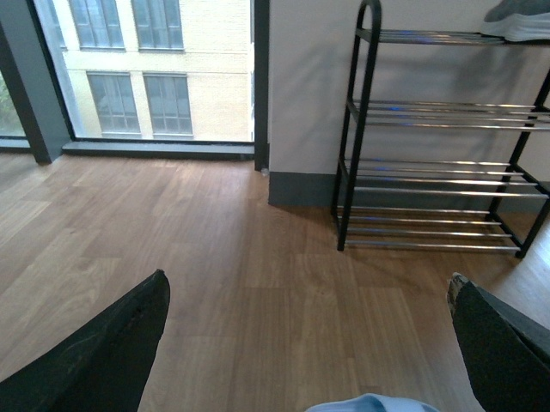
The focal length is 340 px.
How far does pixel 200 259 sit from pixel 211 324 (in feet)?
0.666

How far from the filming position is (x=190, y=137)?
1553 millimetres

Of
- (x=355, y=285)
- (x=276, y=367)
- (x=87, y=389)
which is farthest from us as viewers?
(x=355, y=285)

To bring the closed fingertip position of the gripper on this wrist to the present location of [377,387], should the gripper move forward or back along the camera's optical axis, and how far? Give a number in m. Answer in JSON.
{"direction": "forward", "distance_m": 0.488}

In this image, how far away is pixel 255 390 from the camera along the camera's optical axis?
0.586 m

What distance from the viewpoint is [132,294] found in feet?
0.279

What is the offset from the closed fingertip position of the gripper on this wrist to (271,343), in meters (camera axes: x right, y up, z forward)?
(-0.014, -0.237, 0.561)

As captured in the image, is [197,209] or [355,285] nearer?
[355,285]

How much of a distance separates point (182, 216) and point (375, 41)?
697 millimetres

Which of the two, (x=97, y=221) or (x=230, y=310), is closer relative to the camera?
(x=230, y=310)

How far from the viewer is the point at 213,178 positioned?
4.028 ft

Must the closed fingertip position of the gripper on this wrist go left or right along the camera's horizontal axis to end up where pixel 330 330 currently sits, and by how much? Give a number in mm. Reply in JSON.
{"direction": "right", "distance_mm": 103}

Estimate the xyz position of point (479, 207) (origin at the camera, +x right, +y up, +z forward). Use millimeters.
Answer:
(634, 10, 1051)

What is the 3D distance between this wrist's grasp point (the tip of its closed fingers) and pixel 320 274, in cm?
73.6

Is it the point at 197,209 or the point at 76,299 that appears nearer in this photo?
the point at 76,299

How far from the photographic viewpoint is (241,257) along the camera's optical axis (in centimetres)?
87.0

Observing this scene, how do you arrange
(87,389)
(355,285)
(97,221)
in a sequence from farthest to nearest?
(97,221) → (355,285) → (87,389)

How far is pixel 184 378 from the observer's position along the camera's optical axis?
60.0cm

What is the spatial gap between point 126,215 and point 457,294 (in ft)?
3.490

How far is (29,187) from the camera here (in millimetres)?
1166

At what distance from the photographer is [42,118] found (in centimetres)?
132.5

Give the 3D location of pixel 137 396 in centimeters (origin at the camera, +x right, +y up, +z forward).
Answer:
(-3.4, -4.6, 8.3)

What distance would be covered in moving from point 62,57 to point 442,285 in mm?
1564

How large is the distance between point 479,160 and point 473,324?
1.056 meters

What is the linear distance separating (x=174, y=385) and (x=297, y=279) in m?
0.344

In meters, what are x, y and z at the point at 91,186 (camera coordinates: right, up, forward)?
(-0.635, 0.083, 1.180)

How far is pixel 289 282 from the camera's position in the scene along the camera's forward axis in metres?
0.797
